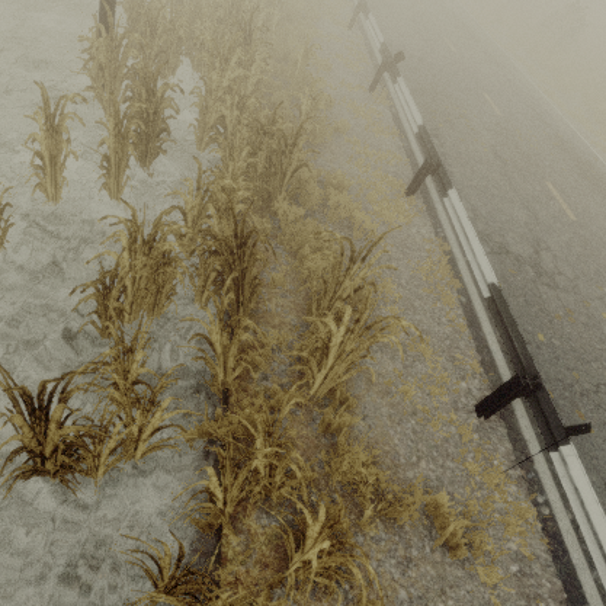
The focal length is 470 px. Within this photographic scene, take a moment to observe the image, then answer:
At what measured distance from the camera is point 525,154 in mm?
13325

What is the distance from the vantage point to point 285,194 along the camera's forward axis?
23.8 ft

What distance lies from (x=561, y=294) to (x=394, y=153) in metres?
4.61

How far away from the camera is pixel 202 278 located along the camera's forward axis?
5975 mm

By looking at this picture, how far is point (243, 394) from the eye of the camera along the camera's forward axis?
560 cm

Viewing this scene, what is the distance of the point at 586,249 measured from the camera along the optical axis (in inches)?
421

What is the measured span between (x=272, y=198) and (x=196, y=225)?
2.30 metres

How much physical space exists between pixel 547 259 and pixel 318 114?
19.1 ft

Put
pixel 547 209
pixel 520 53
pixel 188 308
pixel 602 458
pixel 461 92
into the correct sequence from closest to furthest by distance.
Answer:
pixel 188 308
pixel 602 458
pixel 547 209
pixel 461 92
pixel 520 53

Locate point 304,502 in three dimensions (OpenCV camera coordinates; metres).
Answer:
(-0.01, 2.07, 4.89)

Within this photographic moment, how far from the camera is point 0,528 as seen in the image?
3925 millimetres

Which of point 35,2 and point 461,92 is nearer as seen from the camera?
point 35,2

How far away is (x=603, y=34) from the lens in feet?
112

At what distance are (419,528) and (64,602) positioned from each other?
3574 mm

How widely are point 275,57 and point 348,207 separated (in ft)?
22.4

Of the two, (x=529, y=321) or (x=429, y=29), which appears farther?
(x=429, y=29)

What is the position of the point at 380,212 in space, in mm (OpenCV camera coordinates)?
(1390, -1701, 8996)

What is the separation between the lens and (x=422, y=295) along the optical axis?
7982 millimetres

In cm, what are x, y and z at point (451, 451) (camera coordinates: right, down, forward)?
(179, 184, 608)

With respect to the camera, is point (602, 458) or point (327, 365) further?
point (602, 458)

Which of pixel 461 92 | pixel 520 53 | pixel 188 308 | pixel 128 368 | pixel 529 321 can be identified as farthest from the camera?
pixel 520 53

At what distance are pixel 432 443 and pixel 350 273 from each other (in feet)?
7.84

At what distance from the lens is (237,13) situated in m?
10.9
